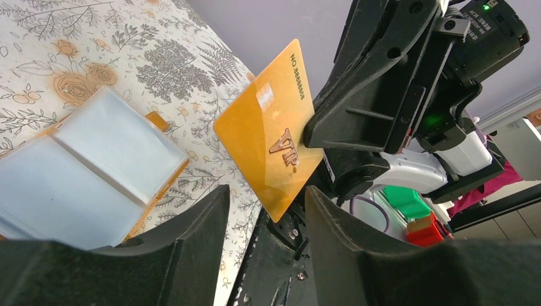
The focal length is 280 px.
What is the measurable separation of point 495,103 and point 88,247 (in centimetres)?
75.0

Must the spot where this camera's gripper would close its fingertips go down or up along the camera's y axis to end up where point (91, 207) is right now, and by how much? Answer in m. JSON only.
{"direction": "down", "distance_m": 0.019}

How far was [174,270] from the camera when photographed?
6.5cm

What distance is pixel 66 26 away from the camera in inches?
11.48

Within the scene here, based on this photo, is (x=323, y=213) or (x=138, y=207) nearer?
(x=323, y=213)

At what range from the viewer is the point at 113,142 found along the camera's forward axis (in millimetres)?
231

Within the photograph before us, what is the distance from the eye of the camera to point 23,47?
244 mm

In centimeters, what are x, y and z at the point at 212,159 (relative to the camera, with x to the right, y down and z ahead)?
(-7.6, 0.4, 34.9)

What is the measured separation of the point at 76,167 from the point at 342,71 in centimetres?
20.5

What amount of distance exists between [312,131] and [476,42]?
181 mm

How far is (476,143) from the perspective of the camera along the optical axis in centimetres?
38.9

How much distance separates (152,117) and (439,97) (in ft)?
0.959

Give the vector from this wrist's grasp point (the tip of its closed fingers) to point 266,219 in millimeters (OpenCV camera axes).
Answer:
(-4, 65, 210)

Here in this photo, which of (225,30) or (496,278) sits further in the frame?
(225,30)

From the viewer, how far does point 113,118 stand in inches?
9.08

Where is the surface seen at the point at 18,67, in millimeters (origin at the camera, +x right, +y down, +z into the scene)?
(-215, -75, 230)

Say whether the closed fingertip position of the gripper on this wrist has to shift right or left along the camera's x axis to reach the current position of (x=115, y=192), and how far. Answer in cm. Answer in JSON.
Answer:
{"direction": "left", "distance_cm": 12.4}

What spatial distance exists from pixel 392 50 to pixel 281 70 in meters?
0.093

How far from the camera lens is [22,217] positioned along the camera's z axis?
0.170 metres

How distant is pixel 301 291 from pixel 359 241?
28.5cm

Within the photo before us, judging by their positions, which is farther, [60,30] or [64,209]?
[60,30]

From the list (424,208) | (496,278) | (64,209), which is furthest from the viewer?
(424,208)

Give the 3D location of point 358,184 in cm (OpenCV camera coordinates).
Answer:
(10.8, 3.6, 34.2)

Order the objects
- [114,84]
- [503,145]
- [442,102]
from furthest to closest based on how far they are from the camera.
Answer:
1. [503,145]
2. [114,84]
3. [442,102]

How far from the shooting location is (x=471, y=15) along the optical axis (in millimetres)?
218

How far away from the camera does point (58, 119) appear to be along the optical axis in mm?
231

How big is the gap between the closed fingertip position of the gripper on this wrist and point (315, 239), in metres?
0.043
